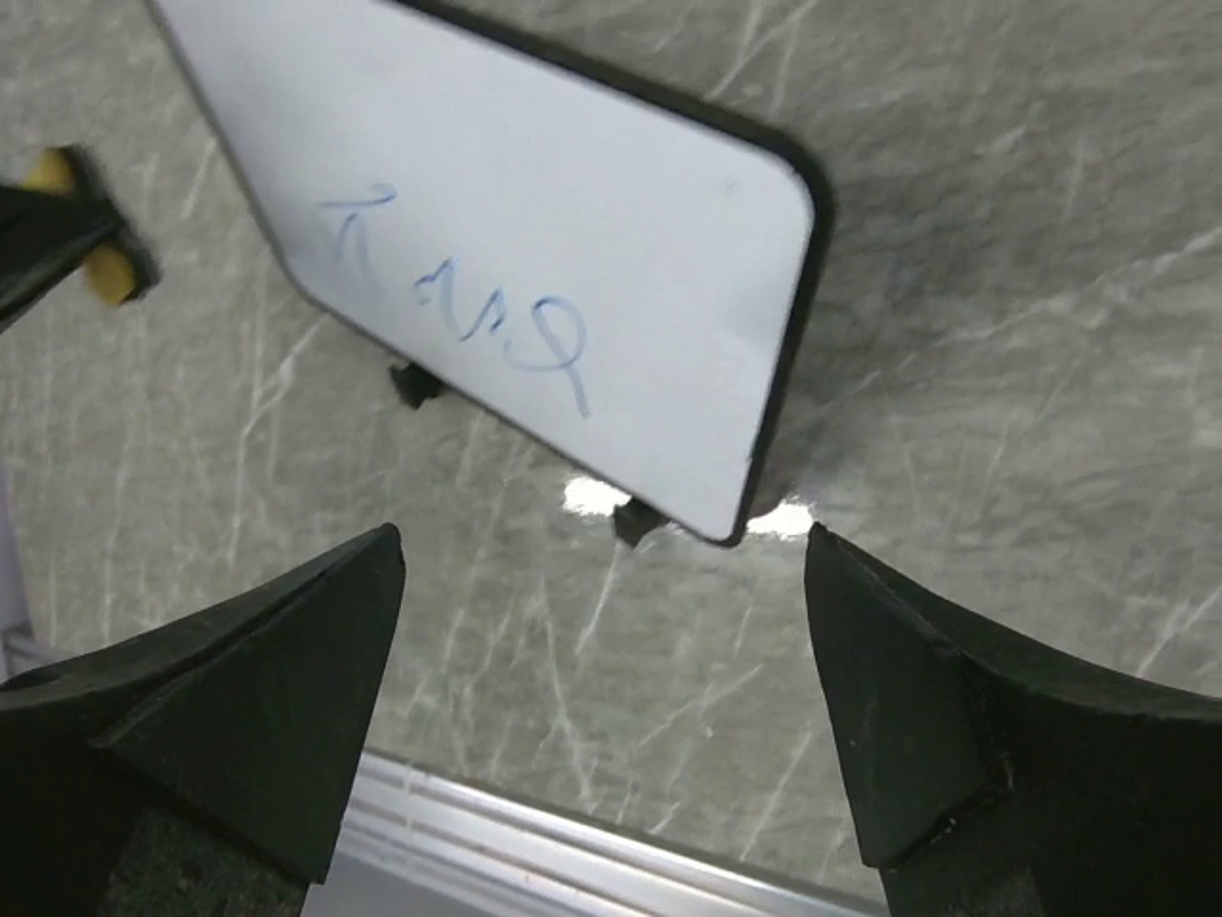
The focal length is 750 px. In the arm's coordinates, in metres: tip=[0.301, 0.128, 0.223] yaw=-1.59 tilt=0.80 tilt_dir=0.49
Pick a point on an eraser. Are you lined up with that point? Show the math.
Eraser: pixel (115, 281)
Going straight down, the gripper lands at: (837, 412)
Offset right in the picture ≈ -0.324 m
Offset up in the picture ≈ 0.061 m
Picture right, in the arm's axes = (cos(yaw), sin(yaw)) = (cos(-1.59), sin(-1.59)) = (-0.019, -1.000)
Picture up, in the arm's axes = (-sin(yaw), cos(yaw)) = (1.000, -0.019)
Move = offset right × picture right + offset up × picture up = -0.324 × (-0.019, -1.000) + 0.061 × (1.000, -0.019) = (0.067, 0.323) m
Goal = tip + move = (0.301, 0.128) + (0.067, 0.323) = (0.368, 0.451) m
Length of the move = √(0.067² + 0.323²) = 0.330 m
Lined up (within 0.02 m)? 0.330 ≥ 0.02, so no
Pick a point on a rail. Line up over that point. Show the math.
Rail: pixel (573, 843)
Going straight down, the gripper lands at: (837, 412)
Offset right in the picture ≈ -0.143 m
Offset up in the picture ≈ -0.273 m
Picture right, in the arm's axes = (cos(yaw), sin(yaw)) = (cos(-1.59), sin(-1.59)) = (-0.019, -1.000)
Picture up, in the arm's axes = (-sin(yaw), cos(yaw)) = (1.000, -0.019)
Move = offset right × picture right + offset up × picture up = -0.143 × (-0.019, -1.000) + (-0.273) × (1.000, -0.019) = (-0.270, 0.148) m
Goal = tip + move = (0.301, 0.128) + (-0.270, 0.148) = (0.031, 0.276) m
Length of the move = √((-0.270)² + 0.148²) = 0.308 m
Already lined up (within 0.02 m)? 0.308 ≥ 0.02, so no
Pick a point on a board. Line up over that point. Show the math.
Board: pixel (554, 287)
Going straight down, the gripper lands at: (837, 412)
Offset right in the picture ≈ -0.082 m
Offset up in the picture ≈ 0.053 m
Picture right, in the arm's axes = (cos(yaw), sin(yaw)) = (cos(-1.59), sin(-1.59)) = (-0.019, -1.000)
Picture up, in the arm's axes = (-sin(yaw), cos(yaw)) = (1.000, -0.019)
Move = offset right × picture right + offset up × picture up = -0.082 × (-0.019, -1.000) + 0.053 × (1.000, -0.019) = (0.055, 0.081) m
Goal = tip + move = (0.301, 0.128) + (0.055, 0.081) = (0.356, 0.209) m
Length of the move = √(0.055² + 0.081²) = 0.098 m
Already lined up (within 0.02 m)? 0.098 ≥ 0.02, so no
